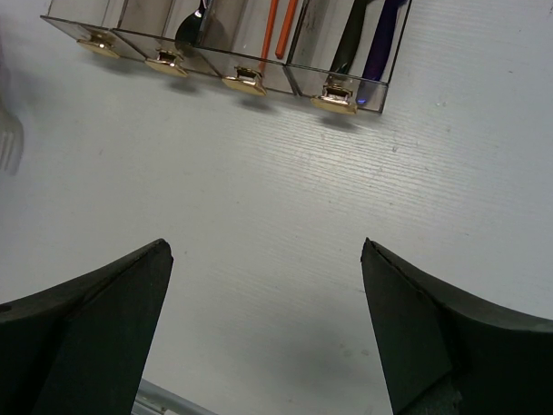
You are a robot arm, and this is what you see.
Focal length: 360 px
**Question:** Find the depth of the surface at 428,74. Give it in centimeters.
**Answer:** It's roughly 31.1 centimeters from the lens.

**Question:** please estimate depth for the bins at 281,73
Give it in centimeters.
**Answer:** Looks like 29.2 centimeters.

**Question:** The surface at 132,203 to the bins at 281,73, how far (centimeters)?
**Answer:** That's roughly 20.1 centimeters.

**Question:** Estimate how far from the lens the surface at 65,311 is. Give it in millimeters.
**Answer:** 78 millimeters or so.

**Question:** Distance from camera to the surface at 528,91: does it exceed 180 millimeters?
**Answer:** yes

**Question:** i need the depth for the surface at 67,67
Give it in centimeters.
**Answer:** Maybe 39.6 centimeters.

